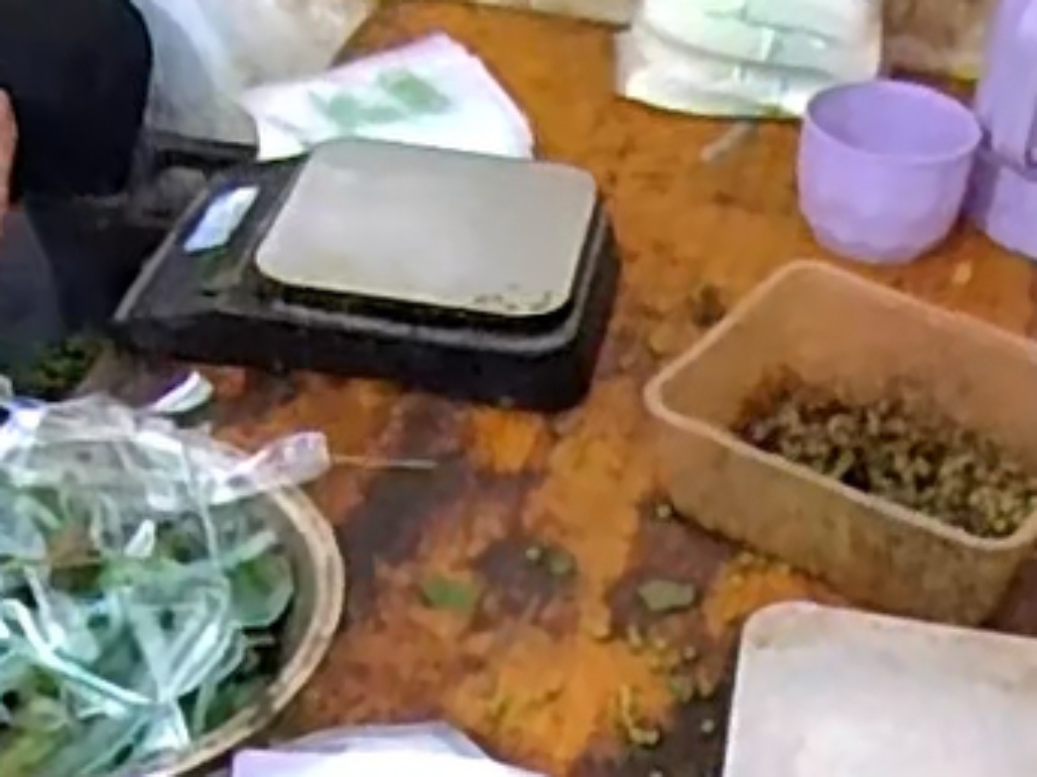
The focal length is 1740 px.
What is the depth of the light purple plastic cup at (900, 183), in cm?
94.7
